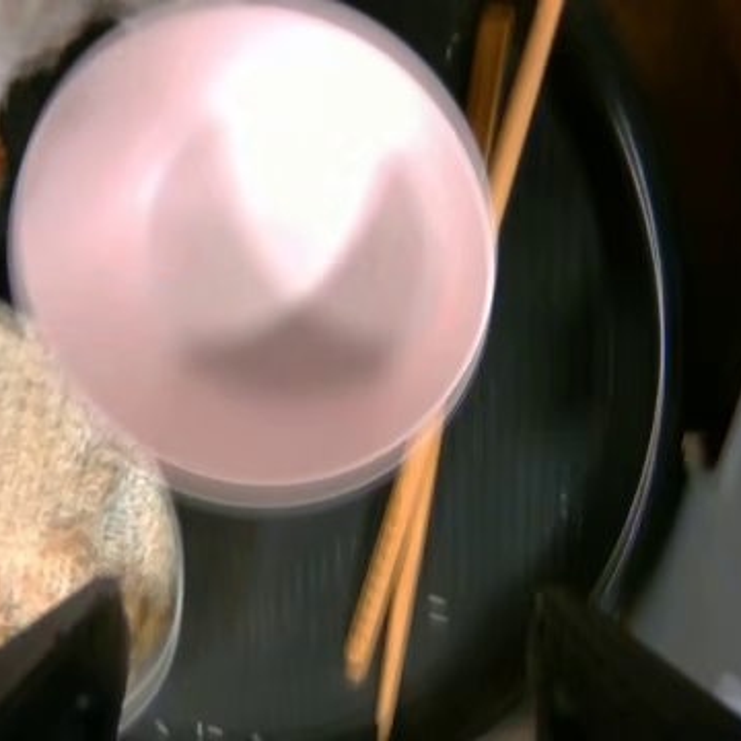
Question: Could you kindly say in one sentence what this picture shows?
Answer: The picture shows a blurry close-up of a pink bowl and a pair of chopsticks on a round black tray-like surface, with part of another round container to the left.

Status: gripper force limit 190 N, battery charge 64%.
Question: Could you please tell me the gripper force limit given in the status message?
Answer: 190 N

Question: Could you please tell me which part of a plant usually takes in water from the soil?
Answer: A plant usually takes in water from the soil through its roots.

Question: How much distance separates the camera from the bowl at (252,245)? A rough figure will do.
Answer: 21 cm

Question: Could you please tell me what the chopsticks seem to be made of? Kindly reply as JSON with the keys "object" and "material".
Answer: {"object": "chopsticks", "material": "wood"}

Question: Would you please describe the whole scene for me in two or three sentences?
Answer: A shiny pale pink bowl sits above a round black surface with a raised rim, overlapping a pair of light brown sticks that look like chopsticks. At the lower left is part of another round container with mottled beige and brown contents or patterning. Dark gripper parts show at the bottom corners, and the picture is somewhat blurry.

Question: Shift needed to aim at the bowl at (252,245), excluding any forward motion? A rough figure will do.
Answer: Left: 2 cm / up: 2 cm

